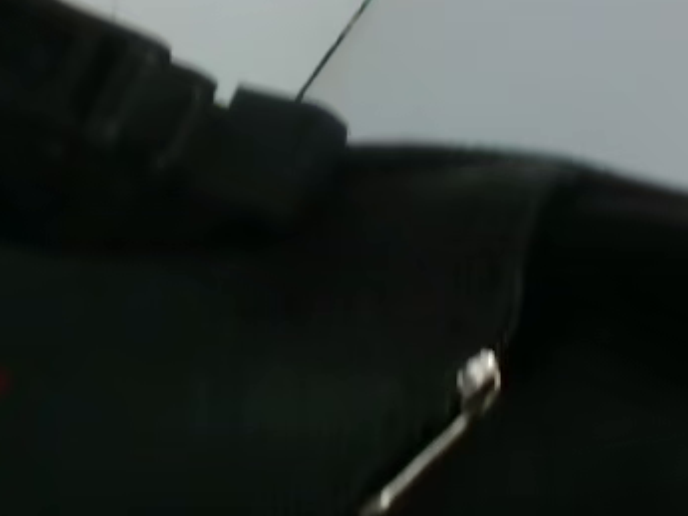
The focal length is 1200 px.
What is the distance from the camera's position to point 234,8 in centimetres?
84.2

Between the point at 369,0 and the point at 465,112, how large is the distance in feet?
0.455

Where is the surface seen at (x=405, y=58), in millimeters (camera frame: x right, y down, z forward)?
(43, -139, 840)

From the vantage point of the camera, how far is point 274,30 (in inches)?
34.03

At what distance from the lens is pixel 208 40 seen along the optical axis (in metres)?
0.836

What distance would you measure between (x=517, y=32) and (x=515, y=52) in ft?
0.052

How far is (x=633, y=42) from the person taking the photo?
762mm

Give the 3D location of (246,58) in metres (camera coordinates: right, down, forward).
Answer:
(-0.069, -0.142, 0.857)

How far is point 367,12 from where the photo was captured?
0.874 m

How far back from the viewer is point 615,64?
76.1 centimetres

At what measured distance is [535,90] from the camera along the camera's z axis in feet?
2.558

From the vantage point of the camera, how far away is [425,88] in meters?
0.821

